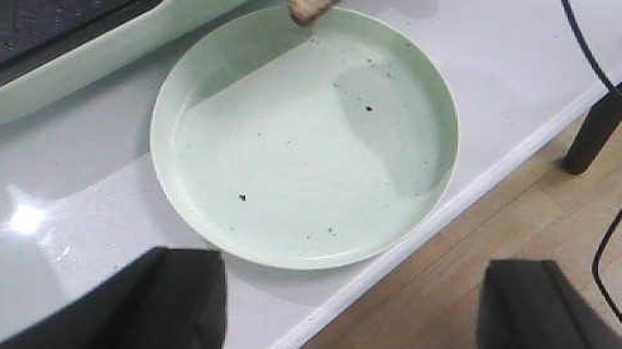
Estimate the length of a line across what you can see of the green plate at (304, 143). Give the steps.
Actual size ≈ 18.4 cm
Edge pixels: (150, 135), (458, 142)
Apparent size = √((458 - 150)² + (142 - 135)²) = 308 px
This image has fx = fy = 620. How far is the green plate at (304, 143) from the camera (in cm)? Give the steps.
Depth = focal length × actual size / apparent size = 620 × 18.4 / 308 = 37.0 cm
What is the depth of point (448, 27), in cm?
44.6
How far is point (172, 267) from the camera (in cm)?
10.6
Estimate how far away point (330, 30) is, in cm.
42.5
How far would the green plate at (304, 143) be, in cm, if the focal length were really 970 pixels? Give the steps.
Depth = focal length × actual size / apparent size = 970 × 18.4 / 308 = 57.9 cm
